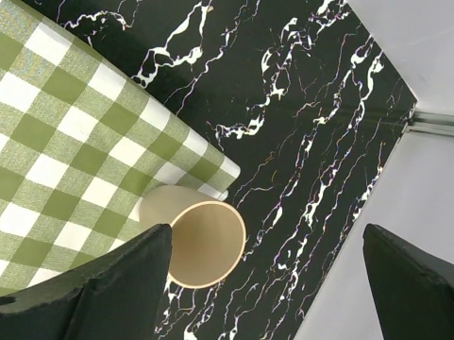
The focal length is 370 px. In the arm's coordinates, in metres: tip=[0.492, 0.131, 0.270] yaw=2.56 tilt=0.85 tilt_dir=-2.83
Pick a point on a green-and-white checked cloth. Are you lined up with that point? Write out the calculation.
Green-and-white checked cloth: pixel (68, 141)
Where the gripper would land, going straight down: (114, 152)
Gap right in the image ≈ -0.037 m
Gap up in the image ≈ 0.015 m
Image right, in the arm's axes = (cos(yaw), sin(yaw)) = (cos(2.56), sin(2.56)) = (-0.836, 0.549)
Image up, in the arm's axes = (-sin(yaw), cos(yaw)) = (-0.549, -0.836)
Move = gap right × image right + gap up × image up = -0.037 × (-0.836, 0.549) + 0.015 × (-0.549, -0.836) = (0.023, -0.033) m
New position = tip + move = (0.492, 0.131) + (0.023, -0.033) = (0.515, 0.098) m
Length of the move = √(0.023² + (-0.033)²) = 0.040 m
Lined up (within 0.02 m)? 0.040 ≥ 0.02, so no
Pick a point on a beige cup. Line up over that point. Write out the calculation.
Beige cup: pixel (208, 228)
Where the gripper would land, going straight down: (114, 152)
Gap right in the image ≈ 0.067 m
Gap up in the image ≈ -0.073 m
Image right, in the arm's axes = (cos(yaw), sin(yaw)) = (cos(2.56), sin(2.56)) = (-0.836, 0.549)
Image up, in the arm's axes = (-sin(yaw), cos(yaw)) = (-0.549, -0.836)
Move = gap right × image right + gap up × image up = 0.067 × (-0.836, 0.549) + (-0.073) × (-0.549, -0.836) = (-0.016, 0.098) m
New position = tip + move = (0.492, 0.131) + (-0.016, 0.098) = (0.476, 0.229) m
Length of the move = √((-0.016)² + 0.098²) = 0.099 m
Lined up before moving (within 0.02 m)? 0.099 ≥ 0.02, so no
